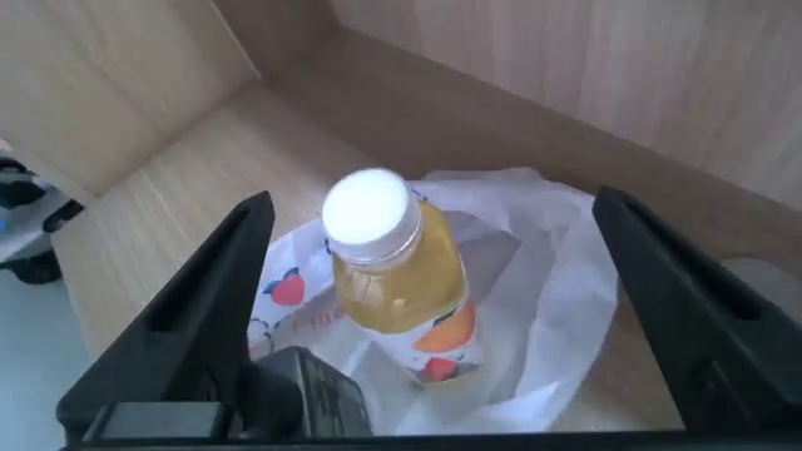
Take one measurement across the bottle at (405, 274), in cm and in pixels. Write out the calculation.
Actual span ~ 5.8 cm
Endpoints: (338, 294), (460, 258)
Span in pixels = sqrt((460 - 338)**2 + (294 - 258)**2) = 127 px
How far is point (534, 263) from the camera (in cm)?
29.9
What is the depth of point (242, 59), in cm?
54.6
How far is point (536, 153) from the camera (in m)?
0.375
